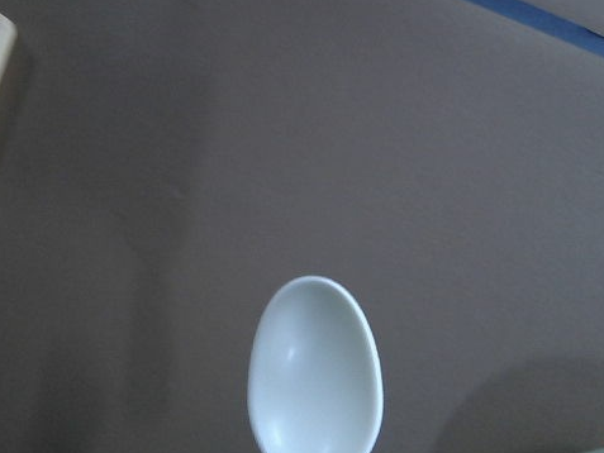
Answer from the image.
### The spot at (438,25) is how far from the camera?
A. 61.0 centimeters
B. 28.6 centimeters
B

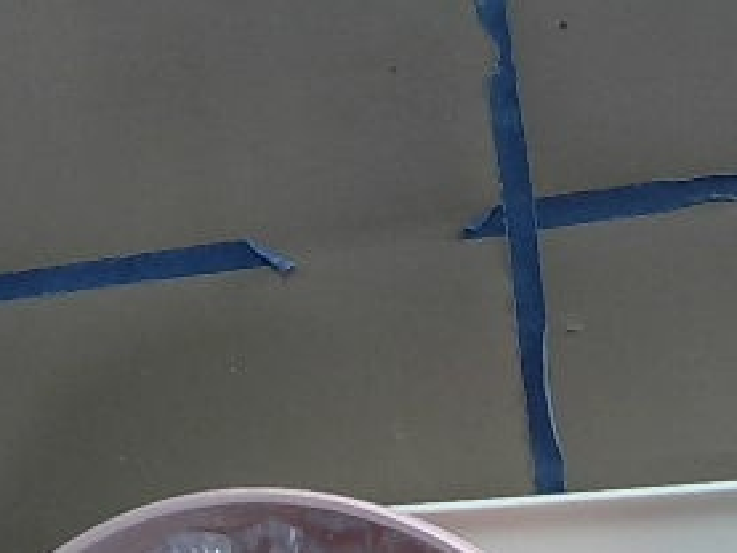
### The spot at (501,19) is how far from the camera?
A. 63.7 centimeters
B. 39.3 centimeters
B

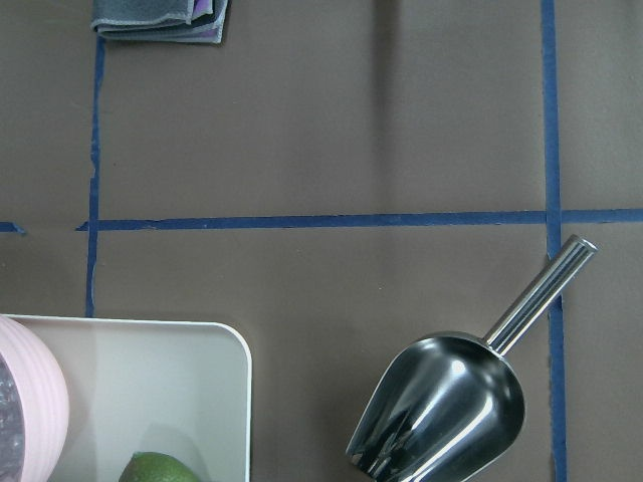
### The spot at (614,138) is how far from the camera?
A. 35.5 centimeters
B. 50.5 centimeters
A

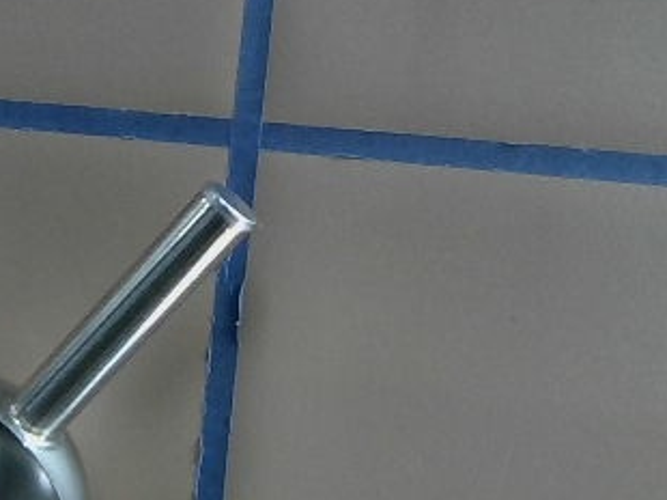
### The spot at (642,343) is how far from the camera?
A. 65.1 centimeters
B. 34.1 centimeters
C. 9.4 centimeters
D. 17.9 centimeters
B

